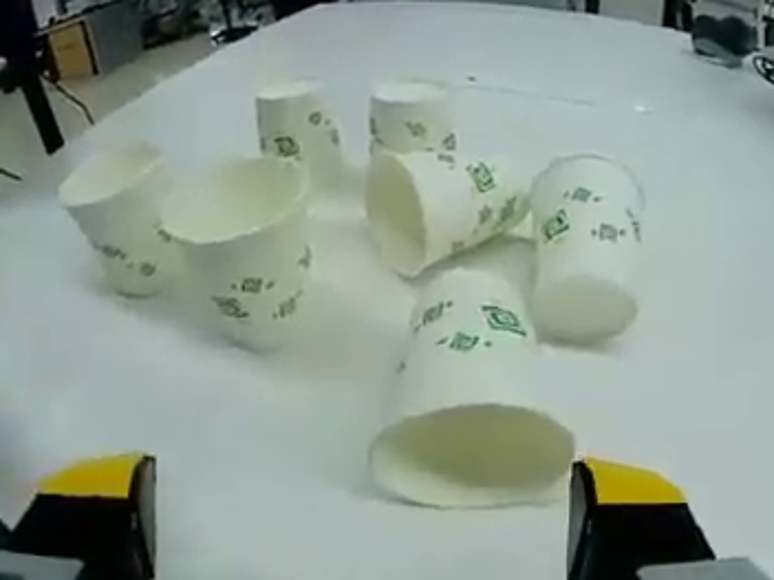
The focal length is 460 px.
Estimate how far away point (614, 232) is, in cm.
20.3
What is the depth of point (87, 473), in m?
0.081
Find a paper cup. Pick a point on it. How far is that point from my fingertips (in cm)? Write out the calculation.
Where the fingertips would meet: at (398, 429), depth ≈ 12.8 cm
Paper cup: at (221, 248), depth ≈ 19.1 cm
Forward = object depth - fingertip depth = 19.1 - 12.8 = 6.3 cm
Right of the fingertips ≈ -7.0 cm
Down from the fingertips ≈ -5.2 cm
Straight-line distance = √(forward² + right² + down²) = √(6.3² + (-7.0)² + (-5.2)²) = 10.8 cm
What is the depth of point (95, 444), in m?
0.200
